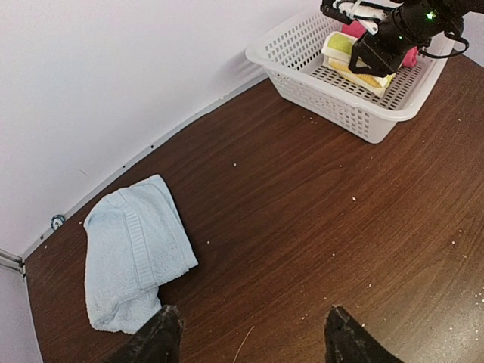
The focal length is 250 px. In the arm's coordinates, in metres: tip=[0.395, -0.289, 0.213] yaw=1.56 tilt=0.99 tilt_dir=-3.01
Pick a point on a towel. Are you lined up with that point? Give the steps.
Towel: at (140, 251)
Where the gripper would land if it went straight down: (288, 325)
Error right in the image ~ -0.185 m
Error up in the image ~ 0.087 m
Image right, in the arm's axes = (cos(yaw), sin(yaw)) = (cos(1.56), sin(1.56)) = (0.011, 1.000)
Image up, in the arm's axes = (-sin(yaw), cos(yaw)) = (-1.000, 0.011)
Move = error right * image right + error up * image up = -0.185 * (0.011, 1.000) + 0.087 * (-1.000, 0.011) = (-0.089, -0.184) m
New position = tip + move = (0.395, -0.289) + (-0.089, -0.184) = (0.306, -0.473) m
Length of the move = sqrt((-0.089)**2 + (-0.184)**2) = 0.204 m
Lined up (within 0.02 m)? 0.204 >= 0.02, so no
